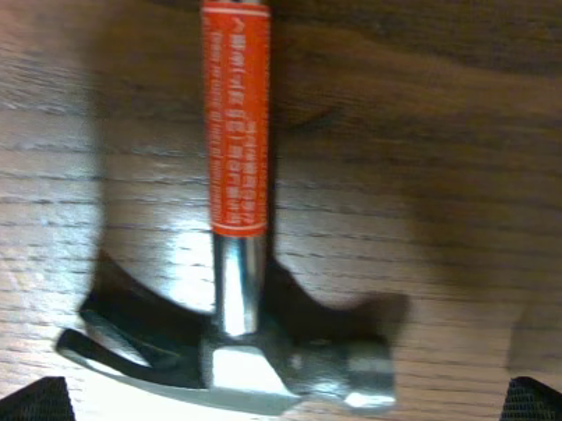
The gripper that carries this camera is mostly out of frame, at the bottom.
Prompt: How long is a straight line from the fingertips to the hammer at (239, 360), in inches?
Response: 0.7 in.

